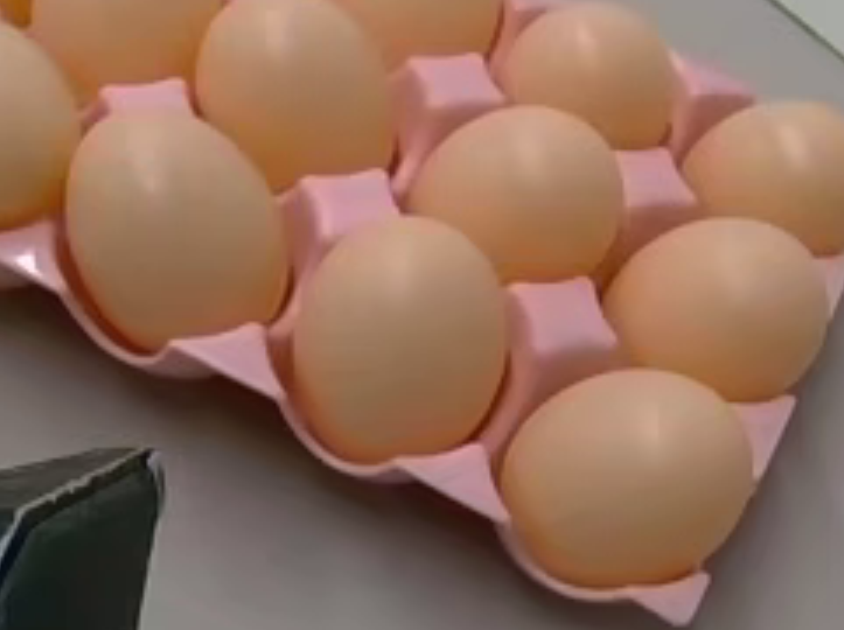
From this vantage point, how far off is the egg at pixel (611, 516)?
23.6 cm

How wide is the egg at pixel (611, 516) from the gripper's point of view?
4.3 cm

